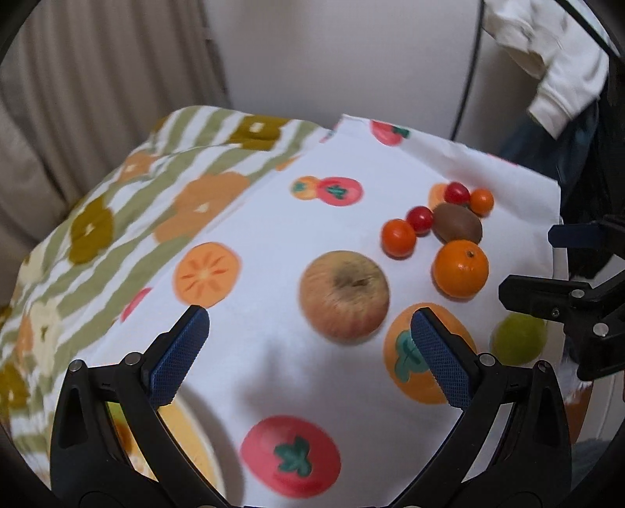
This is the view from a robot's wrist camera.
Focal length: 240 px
The spot at (483, 113) sits 53.8 centimetres from the camera.
The spot at (216, 228) sits 29.1 centimetres from the camera.
The camera is separated from the spot at (126, 133) by 83.5 centimetres.
The distance from the camera to the spot at (177, 234) comes out to 52.4 centimetres.
Measured point to point, the spot at (483, 113) and the spot at (434, 204) are 58.4 centimetres apart.
Looking at the spot at (392, 275) and the spot at (434, 204), the camera sits closer to the spot at (392, 275).
The range from the camera to the spot at (345, 314) is 15.4 centimetres.
The straight-line distance between the spot at (392, 275) and the spot at (126, 133) is 128.0 centimetres.
